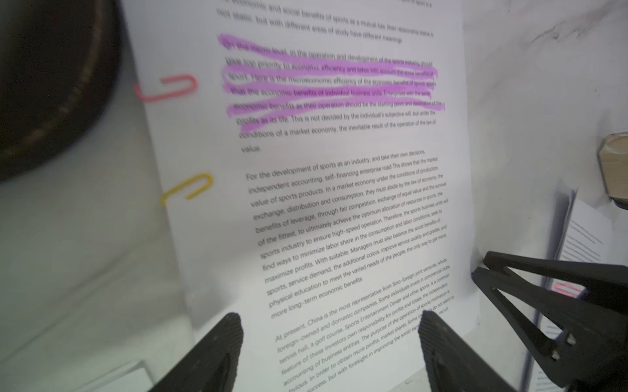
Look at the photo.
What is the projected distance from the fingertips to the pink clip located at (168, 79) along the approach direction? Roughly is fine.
Approx. 0.04 meters.

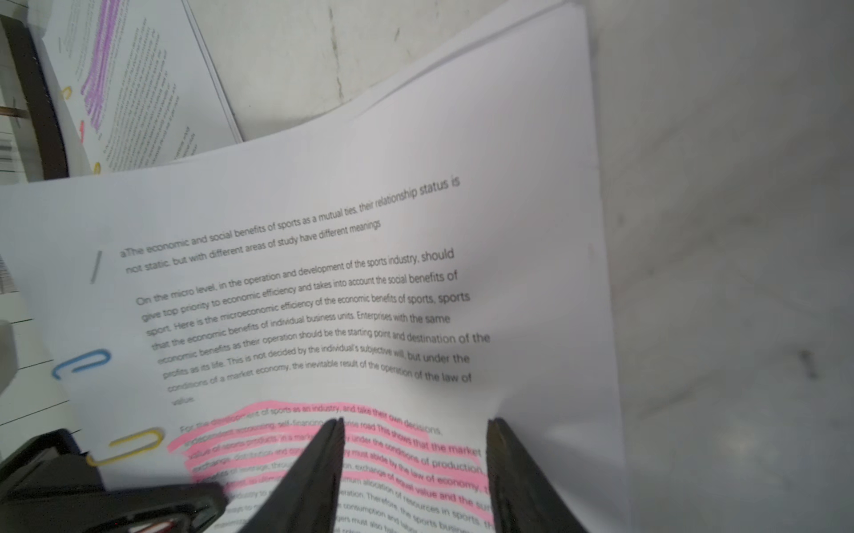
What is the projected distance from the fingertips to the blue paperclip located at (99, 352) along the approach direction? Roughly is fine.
Approx. 0.05 meters.

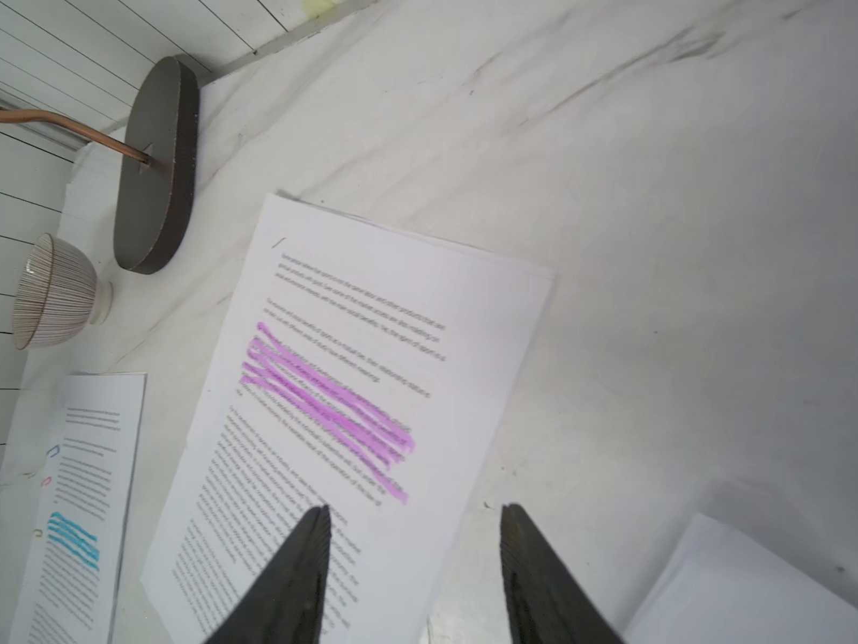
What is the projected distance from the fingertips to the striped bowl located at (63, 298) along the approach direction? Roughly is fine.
Approx. 0.26 meters.

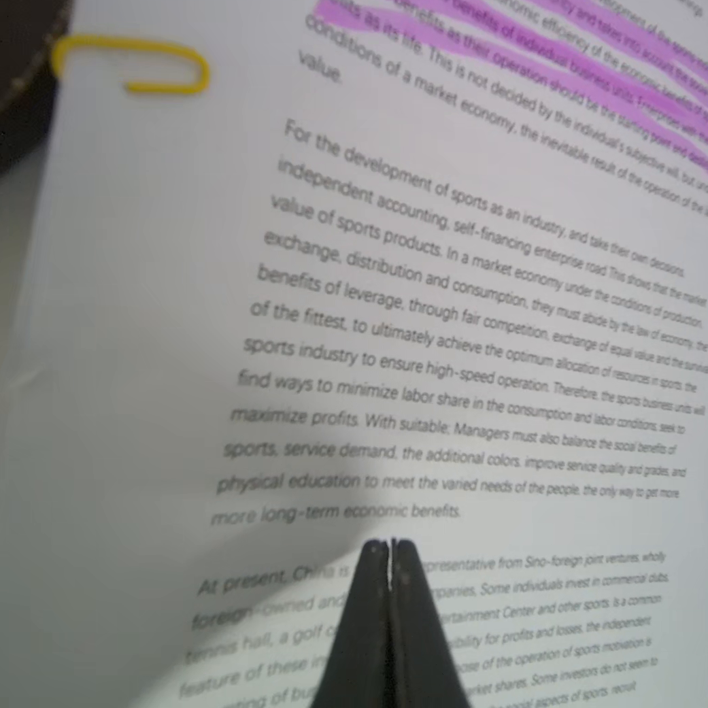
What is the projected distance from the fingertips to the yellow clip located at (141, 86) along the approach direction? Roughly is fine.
Approx. 0.02 meters.

